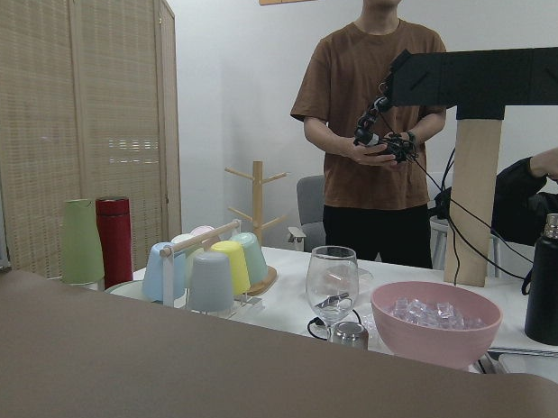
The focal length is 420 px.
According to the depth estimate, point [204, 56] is 8.6 ft from the camera.
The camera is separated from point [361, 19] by 4.5 ft.
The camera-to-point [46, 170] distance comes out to 4.5 ft.
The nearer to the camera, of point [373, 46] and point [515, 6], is point [373, 46].
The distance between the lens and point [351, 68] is 4.5 ft.
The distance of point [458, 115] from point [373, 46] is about 1.7 ft.
